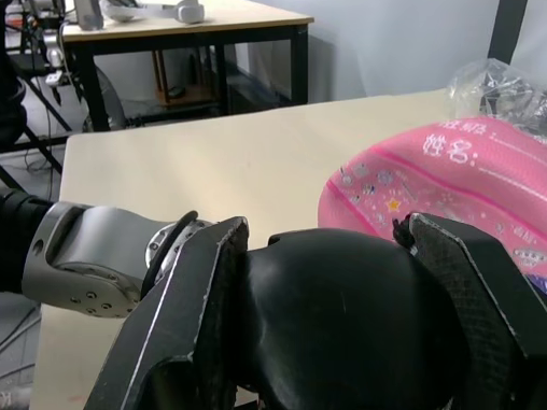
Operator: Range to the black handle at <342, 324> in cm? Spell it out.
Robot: seven centimetres
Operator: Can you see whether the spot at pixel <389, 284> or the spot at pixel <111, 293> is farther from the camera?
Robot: the spot at pixel <111, 293>
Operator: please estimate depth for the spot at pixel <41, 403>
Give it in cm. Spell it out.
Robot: twenty-seven centimetres
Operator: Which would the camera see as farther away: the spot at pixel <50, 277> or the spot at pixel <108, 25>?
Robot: the spot at pixel <108, 25>
